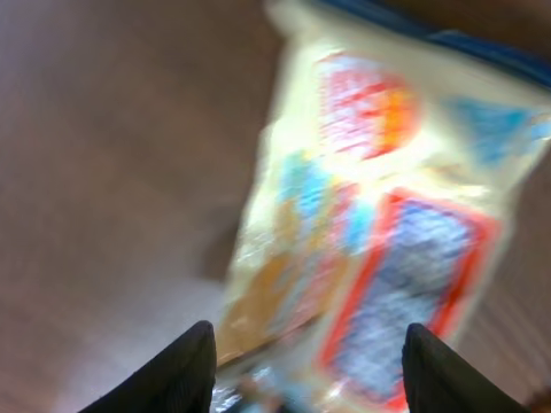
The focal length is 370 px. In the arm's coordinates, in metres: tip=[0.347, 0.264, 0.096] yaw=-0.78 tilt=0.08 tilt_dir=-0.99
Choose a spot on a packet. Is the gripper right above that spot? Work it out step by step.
Packet: at (421, 114)
Going straight down, the gripper lands at: (293, 187)
Gap right in the image ≈ 0.059 m
Gap up in the image ≈ 0.037 m
Image right, in the arm's axes = (cos(yaw), sin(yaw)) = (cos(-0.78), sin(-0.78)) = (0.711, -0.703)
Image up, in the arm's axes = (-sin(yaw), cos(yaw)) = (0.703, 0.711)
Move = gap right × image right + gap up × image up = 0.059 × (0.711, -0.703) + 0.037 × (0.703, 0.711) = (0.068, -0.015) m
New position = tip + move = (0.347, 0.264) + (0.068, -0.015) = (0.415, 0.249) m
Distance to move = √(0.068² + (-0.015)²) = 0.070 m
Lined up (within 0.02 m)? 0.070 ≥ 0.02, so no
